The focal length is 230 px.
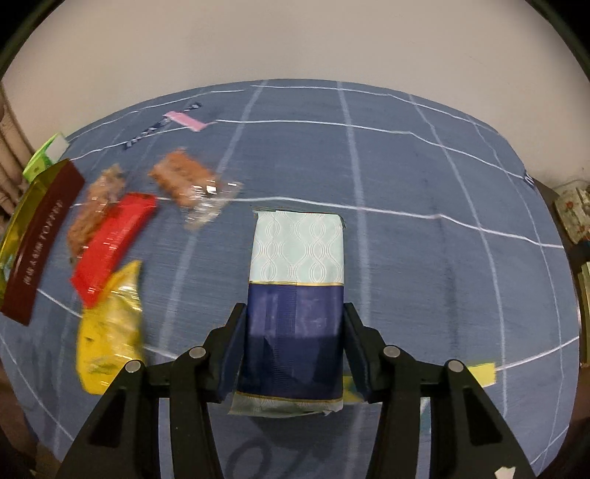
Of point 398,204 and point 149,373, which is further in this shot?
point 398,204

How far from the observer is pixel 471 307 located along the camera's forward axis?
0.127 m

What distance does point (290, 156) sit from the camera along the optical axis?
20.1 cm

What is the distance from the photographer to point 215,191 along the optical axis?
0.572 ft

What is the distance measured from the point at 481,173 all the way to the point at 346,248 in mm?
219

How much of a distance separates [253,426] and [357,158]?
0.230m

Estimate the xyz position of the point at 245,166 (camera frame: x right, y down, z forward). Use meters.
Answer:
(-0.045, -0.078, 0.196)

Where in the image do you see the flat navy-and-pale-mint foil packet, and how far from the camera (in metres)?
(297, 280), 0.116 metres

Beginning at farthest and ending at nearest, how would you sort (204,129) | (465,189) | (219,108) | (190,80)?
1. (190,80)
2. (219,108)
3. (204,129)
4. (465,189)

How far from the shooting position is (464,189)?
7.18 inches

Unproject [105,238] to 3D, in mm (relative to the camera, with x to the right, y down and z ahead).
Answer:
(-164, -11, 148)

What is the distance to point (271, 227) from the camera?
0.133 m

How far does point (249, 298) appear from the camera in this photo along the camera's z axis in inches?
4.51

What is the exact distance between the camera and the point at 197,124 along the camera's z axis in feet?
0.805

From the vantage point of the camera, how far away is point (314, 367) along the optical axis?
0.096m

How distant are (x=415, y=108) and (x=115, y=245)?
0.414 m

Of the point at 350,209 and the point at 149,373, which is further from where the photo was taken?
the point at 350,209

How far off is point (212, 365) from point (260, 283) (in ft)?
0.178
